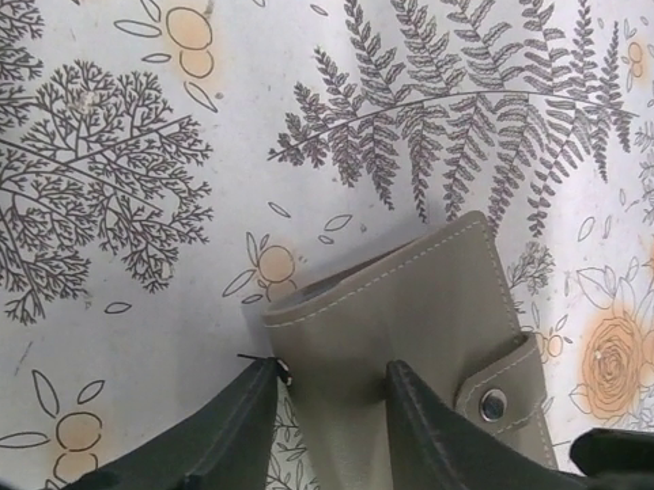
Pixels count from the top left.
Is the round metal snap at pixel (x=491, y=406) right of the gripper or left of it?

Right, no doubt.

